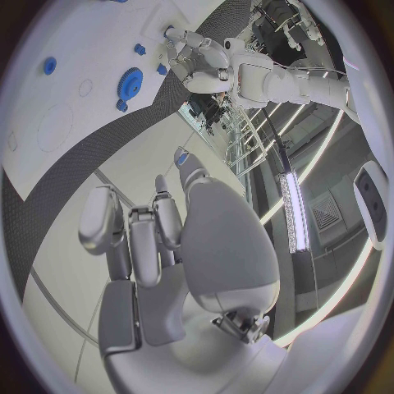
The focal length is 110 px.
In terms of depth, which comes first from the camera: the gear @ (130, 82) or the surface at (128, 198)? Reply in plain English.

Closer: the gear @ (130, 82)

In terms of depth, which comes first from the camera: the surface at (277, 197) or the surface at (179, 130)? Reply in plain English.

Closer: the surface at (179, 130)

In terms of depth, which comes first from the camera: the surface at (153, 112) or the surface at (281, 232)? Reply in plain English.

Closer: the surface at (153, 112)

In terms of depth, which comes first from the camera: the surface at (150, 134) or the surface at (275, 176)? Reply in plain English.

Closer: the surface at (150, 134)

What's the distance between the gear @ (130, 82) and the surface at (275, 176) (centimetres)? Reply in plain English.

About 306.4 centimeters apart.

